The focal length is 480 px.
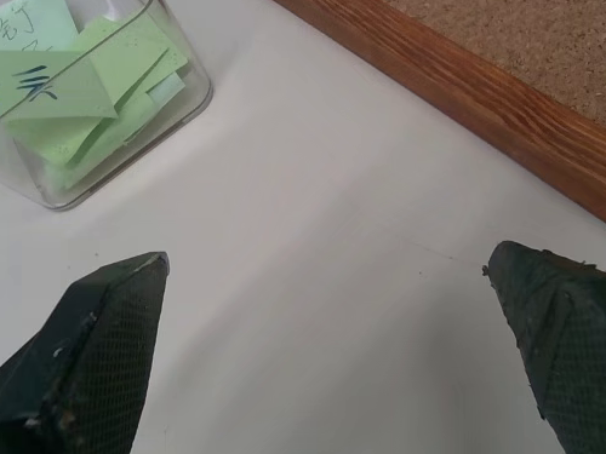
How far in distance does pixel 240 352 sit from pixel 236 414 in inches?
0.78

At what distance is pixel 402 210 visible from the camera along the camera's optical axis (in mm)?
171

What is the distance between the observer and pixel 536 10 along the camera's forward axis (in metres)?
0.18

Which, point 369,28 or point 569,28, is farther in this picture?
point 369,28

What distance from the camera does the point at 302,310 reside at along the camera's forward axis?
0.17 meters

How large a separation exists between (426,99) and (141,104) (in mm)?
116

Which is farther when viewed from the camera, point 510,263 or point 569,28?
point 569,28

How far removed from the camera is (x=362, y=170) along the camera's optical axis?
18.1 cm

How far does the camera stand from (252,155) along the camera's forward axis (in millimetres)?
197

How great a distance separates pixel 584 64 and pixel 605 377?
0.14 metres

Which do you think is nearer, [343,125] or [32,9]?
[343,125]

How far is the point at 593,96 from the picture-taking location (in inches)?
6.46

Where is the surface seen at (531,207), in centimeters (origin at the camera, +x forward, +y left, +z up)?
(15.9, -7.6, 0.6)

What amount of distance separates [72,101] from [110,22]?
7.0cm

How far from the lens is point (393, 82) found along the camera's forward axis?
0.628 ft

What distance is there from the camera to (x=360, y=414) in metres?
0.15

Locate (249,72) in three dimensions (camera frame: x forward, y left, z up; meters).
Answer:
(0.215, 0.024, 0.070)

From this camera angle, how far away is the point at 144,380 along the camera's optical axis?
8.7 cm

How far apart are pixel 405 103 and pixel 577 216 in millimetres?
73

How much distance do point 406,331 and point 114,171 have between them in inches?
5.43

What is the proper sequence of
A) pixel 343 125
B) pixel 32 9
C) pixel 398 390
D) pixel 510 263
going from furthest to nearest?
pixel 32 9 > pixel 343 125 > pixel 398 390 > pixel 510 263

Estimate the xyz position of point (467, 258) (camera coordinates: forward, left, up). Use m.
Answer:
(0.158, -0.054, -0.010)

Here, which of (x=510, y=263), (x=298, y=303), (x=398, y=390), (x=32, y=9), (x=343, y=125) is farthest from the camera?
(x=32, y=9)
